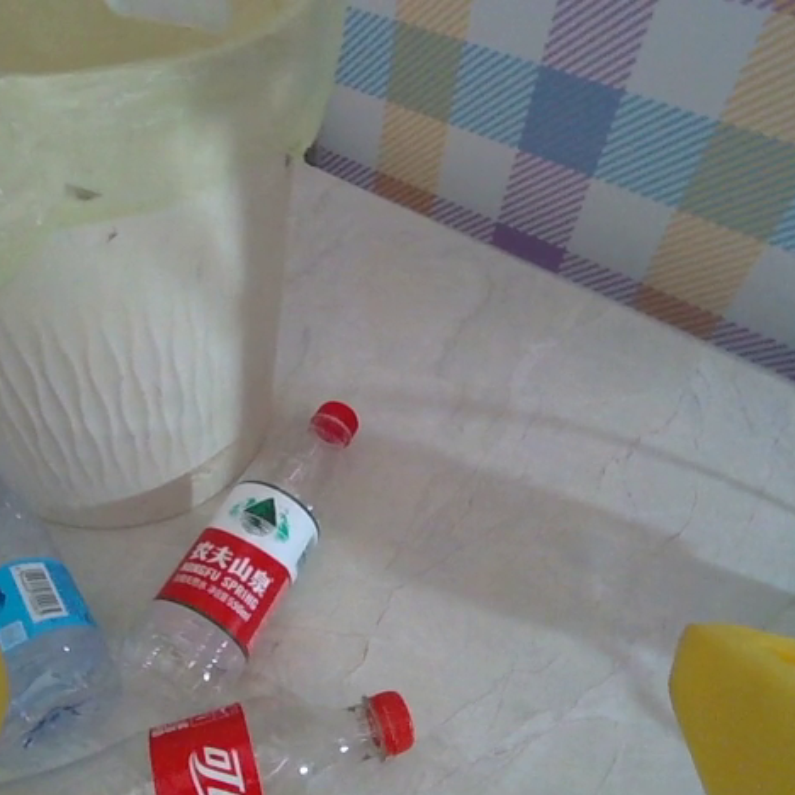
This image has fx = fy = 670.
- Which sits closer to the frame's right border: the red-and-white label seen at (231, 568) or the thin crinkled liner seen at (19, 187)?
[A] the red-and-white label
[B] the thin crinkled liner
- [A] the red-and-white label
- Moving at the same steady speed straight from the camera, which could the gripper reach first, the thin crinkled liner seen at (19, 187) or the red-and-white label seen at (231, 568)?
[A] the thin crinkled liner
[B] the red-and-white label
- [A] the thin crinkled liner
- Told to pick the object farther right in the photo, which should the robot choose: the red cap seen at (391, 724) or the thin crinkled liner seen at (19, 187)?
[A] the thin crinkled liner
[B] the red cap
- [B] the red cap
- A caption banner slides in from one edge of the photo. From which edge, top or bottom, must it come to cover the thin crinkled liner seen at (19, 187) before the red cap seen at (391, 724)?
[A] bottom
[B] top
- [B] top
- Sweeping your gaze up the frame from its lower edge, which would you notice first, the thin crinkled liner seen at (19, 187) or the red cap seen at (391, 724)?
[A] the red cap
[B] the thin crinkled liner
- [A] the red cap
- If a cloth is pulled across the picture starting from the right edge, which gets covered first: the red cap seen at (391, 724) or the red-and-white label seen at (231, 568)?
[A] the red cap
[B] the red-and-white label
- [A] the red cap
